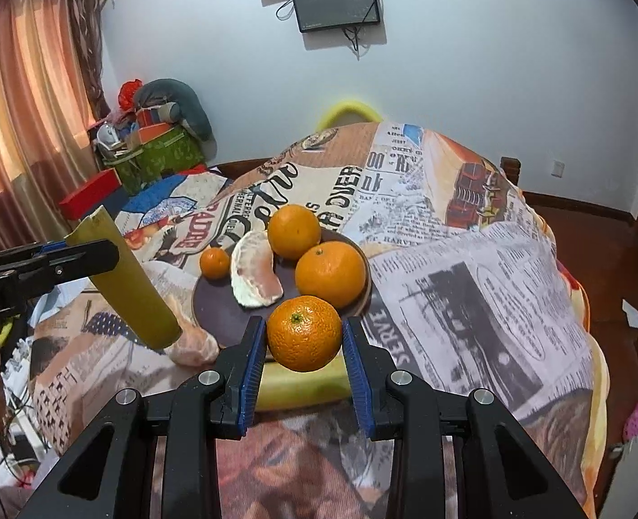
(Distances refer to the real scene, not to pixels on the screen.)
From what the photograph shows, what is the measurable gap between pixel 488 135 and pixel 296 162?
1231 millimetres

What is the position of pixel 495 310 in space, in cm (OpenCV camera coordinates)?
(18.6, 5.4, 24.9)

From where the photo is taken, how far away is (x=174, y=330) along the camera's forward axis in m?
0.178

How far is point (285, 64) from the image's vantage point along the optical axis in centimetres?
121.5

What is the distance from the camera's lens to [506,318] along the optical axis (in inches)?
9.46

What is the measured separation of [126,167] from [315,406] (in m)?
1.764

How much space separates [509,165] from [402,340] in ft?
2.596

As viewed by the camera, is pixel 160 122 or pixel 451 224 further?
pixel 160 122

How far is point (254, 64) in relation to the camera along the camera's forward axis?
1.241 meters

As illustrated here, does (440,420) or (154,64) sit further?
(154,64)

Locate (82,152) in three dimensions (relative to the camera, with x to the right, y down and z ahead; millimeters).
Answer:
(-1520, -699, 1225)

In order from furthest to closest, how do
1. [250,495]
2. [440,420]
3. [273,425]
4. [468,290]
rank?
[468,290]
[273,425]
[250,495]
[440,420]

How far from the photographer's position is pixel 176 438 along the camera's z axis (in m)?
0.050

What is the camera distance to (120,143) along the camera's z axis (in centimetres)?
134.0

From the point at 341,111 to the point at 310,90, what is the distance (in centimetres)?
20.3

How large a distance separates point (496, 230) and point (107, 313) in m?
0.550

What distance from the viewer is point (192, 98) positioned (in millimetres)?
1351

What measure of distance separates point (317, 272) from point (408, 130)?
532mm

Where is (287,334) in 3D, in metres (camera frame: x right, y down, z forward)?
(-0.012, 0.030, 0.108)

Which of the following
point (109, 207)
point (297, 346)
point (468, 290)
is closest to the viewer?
point (297, 346)

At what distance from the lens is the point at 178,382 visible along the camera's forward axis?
8.52 inches

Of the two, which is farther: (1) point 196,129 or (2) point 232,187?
(1) point 196,129

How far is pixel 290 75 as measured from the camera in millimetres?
1256
